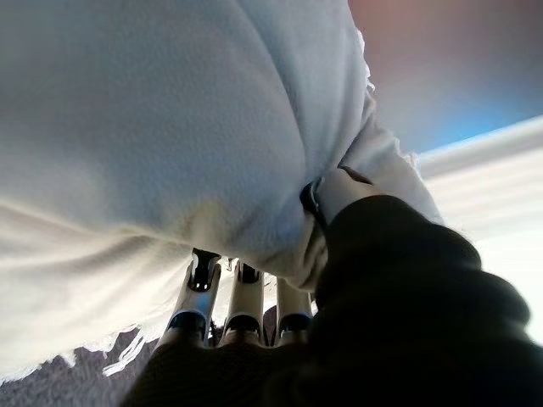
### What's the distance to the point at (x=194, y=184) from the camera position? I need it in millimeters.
about 66mm

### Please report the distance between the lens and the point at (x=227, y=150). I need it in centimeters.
about 6.6cm

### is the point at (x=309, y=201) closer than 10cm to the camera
yes

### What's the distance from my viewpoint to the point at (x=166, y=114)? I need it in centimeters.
about 6.3cm

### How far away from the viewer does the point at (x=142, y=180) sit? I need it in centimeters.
about 6.4cm

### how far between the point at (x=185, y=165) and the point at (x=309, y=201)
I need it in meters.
about 0.037m

